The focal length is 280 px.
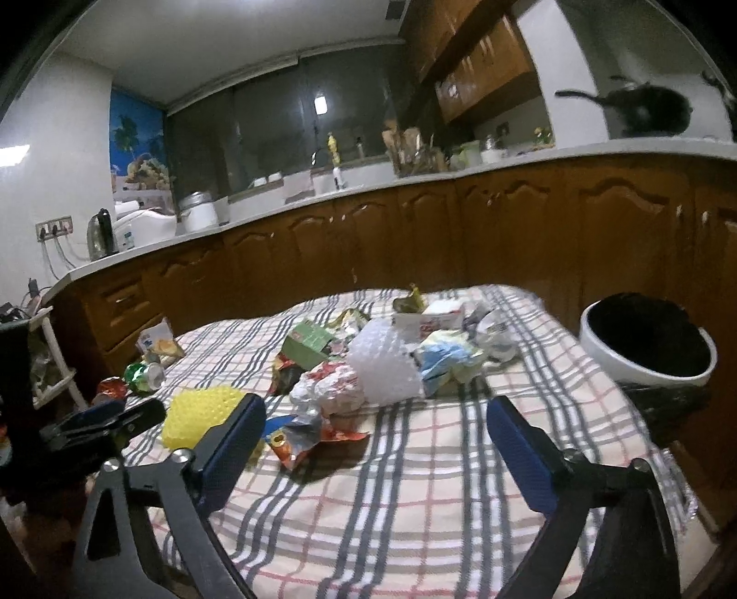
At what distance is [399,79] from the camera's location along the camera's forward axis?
1.76 metres

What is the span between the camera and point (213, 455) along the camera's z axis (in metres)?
0.07

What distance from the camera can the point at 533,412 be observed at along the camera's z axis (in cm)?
20.6

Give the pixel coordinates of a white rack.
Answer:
(42, 364)

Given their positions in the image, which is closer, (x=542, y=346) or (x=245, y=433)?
(x=245, y=433)

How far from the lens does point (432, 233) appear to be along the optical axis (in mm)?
1569

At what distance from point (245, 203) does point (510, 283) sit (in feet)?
6.26

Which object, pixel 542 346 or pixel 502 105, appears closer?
pixel 542 346

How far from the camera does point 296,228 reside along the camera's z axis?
4.939 feet

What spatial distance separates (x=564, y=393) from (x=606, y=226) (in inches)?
23.88

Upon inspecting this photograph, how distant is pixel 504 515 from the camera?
0.14 meters

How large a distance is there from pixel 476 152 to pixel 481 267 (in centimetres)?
75.0

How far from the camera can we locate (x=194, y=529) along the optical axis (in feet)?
0.13

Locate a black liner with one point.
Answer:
(647, 346)

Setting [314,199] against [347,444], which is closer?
[347,444]

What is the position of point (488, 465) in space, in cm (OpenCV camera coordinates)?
(8.5, 11.1, 18.0)

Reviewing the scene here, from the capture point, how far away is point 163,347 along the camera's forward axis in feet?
1.54

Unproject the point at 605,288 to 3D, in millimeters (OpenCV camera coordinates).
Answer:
(642, -79, 589)

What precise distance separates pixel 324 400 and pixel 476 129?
8.149 ft

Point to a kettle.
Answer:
[102, 235]
